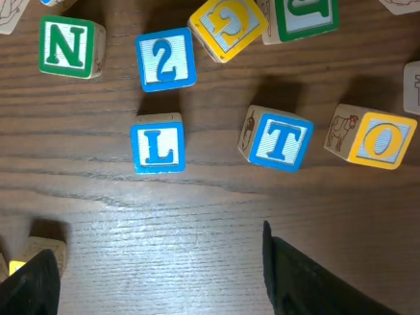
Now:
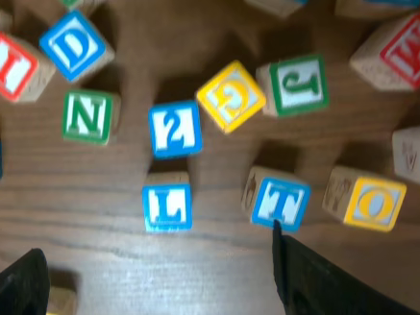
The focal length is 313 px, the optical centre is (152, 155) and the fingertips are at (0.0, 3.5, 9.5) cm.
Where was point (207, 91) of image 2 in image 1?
[201, 15]
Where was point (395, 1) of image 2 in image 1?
out of view
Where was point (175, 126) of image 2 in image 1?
[166, 55]
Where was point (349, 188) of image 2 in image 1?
[355, 125]
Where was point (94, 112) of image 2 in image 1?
[75, 41]
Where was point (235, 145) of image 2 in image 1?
[232, 81]
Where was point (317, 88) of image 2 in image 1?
[327, 8]
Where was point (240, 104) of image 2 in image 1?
[239, 28]
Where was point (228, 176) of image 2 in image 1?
[224, 115]
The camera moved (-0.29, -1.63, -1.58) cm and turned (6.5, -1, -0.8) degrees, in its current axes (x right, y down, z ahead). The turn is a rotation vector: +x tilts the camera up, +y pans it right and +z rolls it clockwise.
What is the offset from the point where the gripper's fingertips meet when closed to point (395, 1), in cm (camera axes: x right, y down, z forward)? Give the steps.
Match in image 1: out of view, so can't triangulate
Estimated depth ~ 16.4 cm
Right of the camera ~ 12.9 cm
Down from the camera ~ -8.2 cm
Offset = (right, down, depth) - fingertips = (12.9, -8.2, 16.4) - (0.0, 3.5, 9.5) = (12.9, -11.7, 6.9) cm
Would the fingertips close on that exact spot? no
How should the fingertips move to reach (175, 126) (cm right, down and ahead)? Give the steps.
Match in image 1: (166, 55)
Lens distortion: small
With the camera's turn undone = (166, 55) rotated by (-6.5, 1, 0.8) degrees = (172, 93)
Parallax in y = 93 - 126 = -33 px
Pixels from centre = 93 - 155 = -62 px
Depth = (focal length * move down - pixels from centre * move ahead) / parallax = (313 * (-1.63) - (-62) * (-1.58)) / (-33) = (-510.19 - 97.96) / (-33) = -608.15 / (-33) = 18.4 cm
Right of the camera = (x - centre x) * depth / focal length = (175 - 152) * 18.4 / 313 = 1.4 cm
Down from the camera = (y - centre y) * depth / focal length = (126 - 155) * 18.4 / 313 = -1.7 cm
Offset = (right, down, depth) - fingertips = (1.4, -1.7, 18.4) - (0.0, 3.5, 9.5) = (1.4, -5.2, 8.9) cm
Would the fingertips close on that exact spot? no
